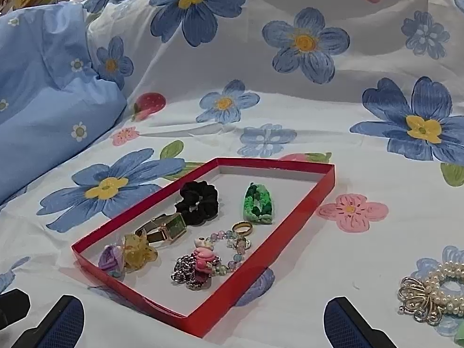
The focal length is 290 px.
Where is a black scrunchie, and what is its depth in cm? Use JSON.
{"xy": [199, 206], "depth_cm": 36.3}
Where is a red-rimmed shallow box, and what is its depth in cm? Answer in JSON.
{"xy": [299, 187], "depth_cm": 37.8}
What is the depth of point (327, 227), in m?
0.29
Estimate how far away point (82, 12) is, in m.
0.79
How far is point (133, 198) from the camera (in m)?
0.45
